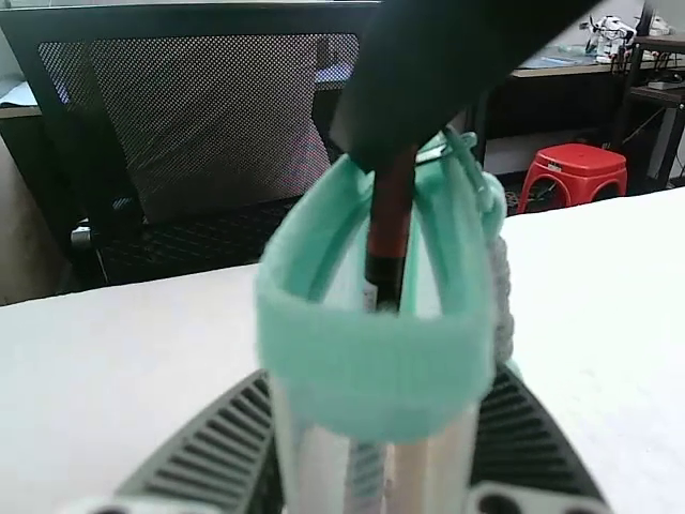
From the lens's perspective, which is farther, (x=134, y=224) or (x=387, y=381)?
(x=134, y=224)

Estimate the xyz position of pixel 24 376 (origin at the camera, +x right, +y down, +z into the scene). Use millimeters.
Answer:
(-241, 90, 367)

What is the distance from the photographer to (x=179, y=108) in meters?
0.629

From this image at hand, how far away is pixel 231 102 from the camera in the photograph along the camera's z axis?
0.639 metres

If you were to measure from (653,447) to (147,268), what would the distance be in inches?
25.89

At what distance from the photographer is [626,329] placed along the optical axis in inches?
14.75

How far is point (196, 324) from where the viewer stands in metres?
0.408

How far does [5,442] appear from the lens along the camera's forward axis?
0.310 meters

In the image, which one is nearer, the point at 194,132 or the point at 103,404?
the point at 103,404

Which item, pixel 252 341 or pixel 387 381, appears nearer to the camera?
pixel 387 381

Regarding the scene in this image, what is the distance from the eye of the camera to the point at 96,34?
21.46 inches

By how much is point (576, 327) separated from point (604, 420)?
0.096m

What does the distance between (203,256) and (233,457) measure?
64.3 cm

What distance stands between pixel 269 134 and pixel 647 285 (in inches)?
19.26

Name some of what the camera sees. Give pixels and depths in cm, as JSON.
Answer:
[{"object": "dark red pen", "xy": [387, 230], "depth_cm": 12.9}, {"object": "teal pouch", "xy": [364, 368], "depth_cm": 9.7}]

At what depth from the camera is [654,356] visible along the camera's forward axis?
13.63 inches

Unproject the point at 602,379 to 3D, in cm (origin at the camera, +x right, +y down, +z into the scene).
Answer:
(17.5, 8.2, 32.7)

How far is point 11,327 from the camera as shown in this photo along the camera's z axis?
0.428m
